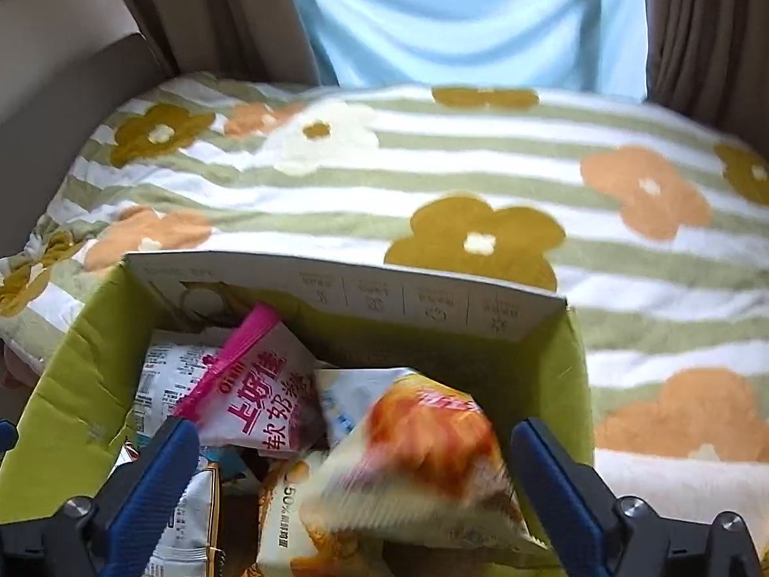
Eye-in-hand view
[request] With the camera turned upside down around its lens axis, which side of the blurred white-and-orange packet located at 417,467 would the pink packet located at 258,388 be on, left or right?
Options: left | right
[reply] right
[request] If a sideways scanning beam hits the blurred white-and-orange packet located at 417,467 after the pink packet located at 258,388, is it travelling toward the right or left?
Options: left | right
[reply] right
